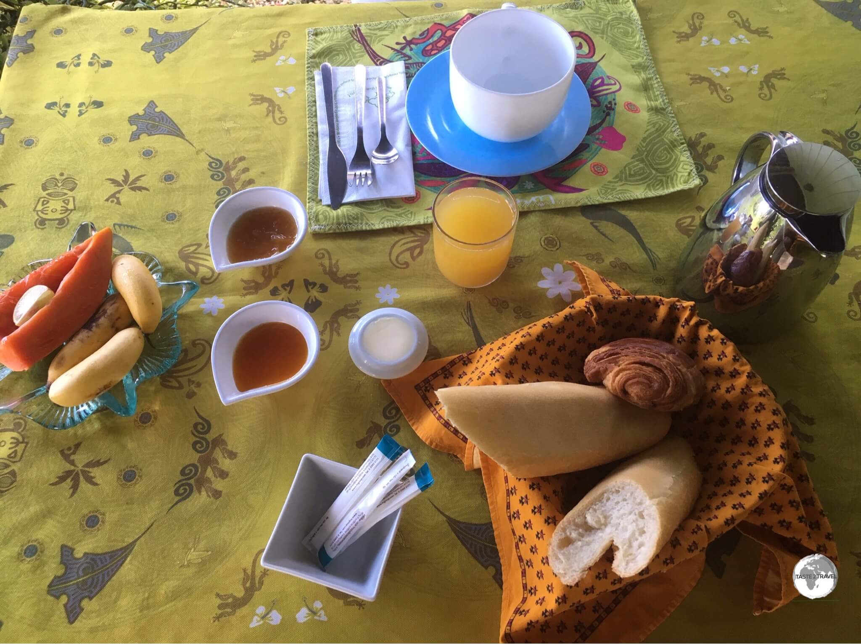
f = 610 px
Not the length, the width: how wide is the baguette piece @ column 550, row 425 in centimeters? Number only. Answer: 6.8
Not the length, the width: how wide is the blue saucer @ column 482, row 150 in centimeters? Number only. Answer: 19.1
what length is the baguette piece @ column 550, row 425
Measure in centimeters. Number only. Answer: 16.2
